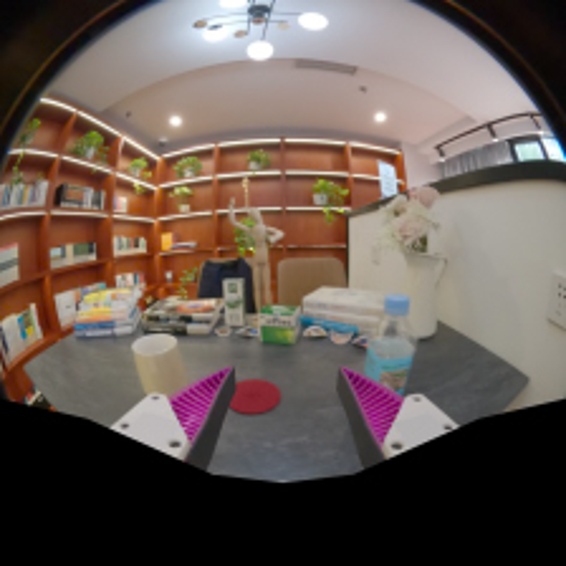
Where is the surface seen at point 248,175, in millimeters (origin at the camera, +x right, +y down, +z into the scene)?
(-418, -1248, 2365)

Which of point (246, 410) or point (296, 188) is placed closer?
point (246, 410)

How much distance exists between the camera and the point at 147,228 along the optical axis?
2422 mm

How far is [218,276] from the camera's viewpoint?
3.939 feet

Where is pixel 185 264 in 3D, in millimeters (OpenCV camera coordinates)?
(-1260, -227, 2620)

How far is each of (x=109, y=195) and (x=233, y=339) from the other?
2.04 m

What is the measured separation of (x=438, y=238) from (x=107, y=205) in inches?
95.81

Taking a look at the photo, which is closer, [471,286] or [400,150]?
[471,286]

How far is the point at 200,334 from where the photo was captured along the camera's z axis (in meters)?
0.55

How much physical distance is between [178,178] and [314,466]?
3.02m

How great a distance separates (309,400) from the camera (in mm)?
302

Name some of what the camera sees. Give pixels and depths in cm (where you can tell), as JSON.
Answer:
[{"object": "ceiling lamp", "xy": [261, 49]}, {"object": "flat red disc", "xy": [256, 395], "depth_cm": 31.3}, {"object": "blue cap", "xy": [397, 307], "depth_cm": 22.3}, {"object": "pale pink cup", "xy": [160, 362], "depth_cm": 26.9}, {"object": "small green carton", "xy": [279, 329], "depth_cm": 49.6}]

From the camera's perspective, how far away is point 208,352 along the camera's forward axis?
1.499ft

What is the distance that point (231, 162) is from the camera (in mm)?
2404

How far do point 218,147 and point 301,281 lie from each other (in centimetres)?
210.0

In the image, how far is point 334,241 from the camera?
8.587 ft

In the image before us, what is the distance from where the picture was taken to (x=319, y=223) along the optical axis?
257.9 centimetres

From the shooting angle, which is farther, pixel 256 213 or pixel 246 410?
pixel 256 213
